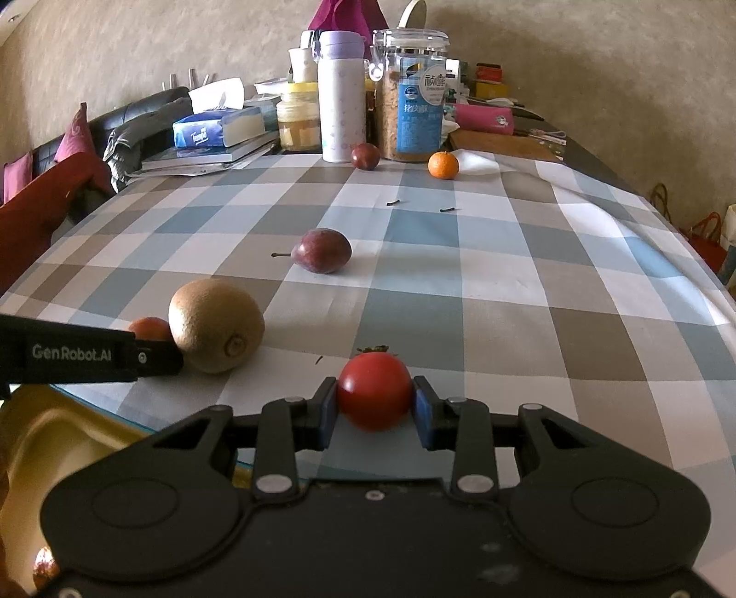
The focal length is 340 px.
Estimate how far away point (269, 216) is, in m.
0.333
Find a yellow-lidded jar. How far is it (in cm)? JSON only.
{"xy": [299, 117], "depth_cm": 47.7}
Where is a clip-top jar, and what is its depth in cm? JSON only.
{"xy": [410, 97], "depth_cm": 39.0}
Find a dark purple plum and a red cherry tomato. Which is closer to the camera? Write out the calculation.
Dark purple plum: at (322, 251), depth ≈ 23.5 cm
Red cherry tomato: at (375, 391), depth ≈ 12.5 cm
Comparison: 12.5 < 23.5
Closer: red cherry tomato
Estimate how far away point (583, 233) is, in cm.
31.3
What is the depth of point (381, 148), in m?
0.466
